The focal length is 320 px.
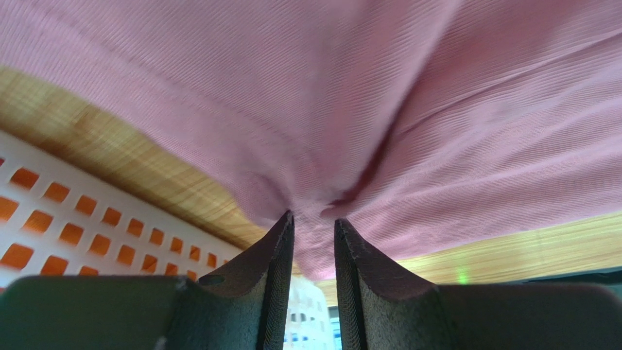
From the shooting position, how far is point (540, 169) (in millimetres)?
125

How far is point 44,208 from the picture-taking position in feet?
0.368

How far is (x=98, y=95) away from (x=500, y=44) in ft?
0.399

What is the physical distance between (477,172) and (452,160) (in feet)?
0.046

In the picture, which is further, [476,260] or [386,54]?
[476,260]

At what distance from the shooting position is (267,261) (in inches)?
3.36

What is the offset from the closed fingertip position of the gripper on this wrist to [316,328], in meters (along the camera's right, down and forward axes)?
(0.001, 0.083, 0.063)

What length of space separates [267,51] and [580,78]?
0.302 ft

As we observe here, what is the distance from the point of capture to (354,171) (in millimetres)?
129

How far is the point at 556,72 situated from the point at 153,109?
0.125 metres

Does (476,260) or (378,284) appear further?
(476,260)

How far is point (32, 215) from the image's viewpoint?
10.8cm

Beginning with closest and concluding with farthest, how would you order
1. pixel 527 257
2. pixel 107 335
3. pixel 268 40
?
pixel 107 335
pixel 268 40
pixel 527 257

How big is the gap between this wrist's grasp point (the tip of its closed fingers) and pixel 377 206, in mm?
31

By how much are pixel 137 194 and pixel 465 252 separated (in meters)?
0.188

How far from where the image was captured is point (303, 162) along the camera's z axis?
0.430 ft

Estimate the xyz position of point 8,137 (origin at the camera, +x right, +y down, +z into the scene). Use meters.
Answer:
(-0.113, -0.015, 0.115)

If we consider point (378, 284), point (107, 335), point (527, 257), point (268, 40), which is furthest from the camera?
point (527, 257)

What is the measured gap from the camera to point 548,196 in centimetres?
13.5

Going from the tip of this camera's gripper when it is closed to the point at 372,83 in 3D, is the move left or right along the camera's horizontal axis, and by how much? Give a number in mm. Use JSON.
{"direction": "right", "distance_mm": 18}

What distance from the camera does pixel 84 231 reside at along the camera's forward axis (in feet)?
0.392

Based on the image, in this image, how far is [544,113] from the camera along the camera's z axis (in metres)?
0.103

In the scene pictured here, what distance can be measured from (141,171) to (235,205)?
4.6 centimetres

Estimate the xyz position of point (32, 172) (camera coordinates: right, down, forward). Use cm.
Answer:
(-10.4, -0.2, 11.5)

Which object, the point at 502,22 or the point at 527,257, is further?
the point at 527,257

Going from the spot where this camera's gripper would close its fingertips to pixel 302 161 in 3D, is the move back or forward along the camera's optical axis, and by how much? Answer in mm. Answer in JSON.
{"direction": "back", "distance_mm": 19}

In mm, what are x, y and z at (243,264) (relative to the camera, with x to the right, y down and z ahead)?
(-19, 23, 83)
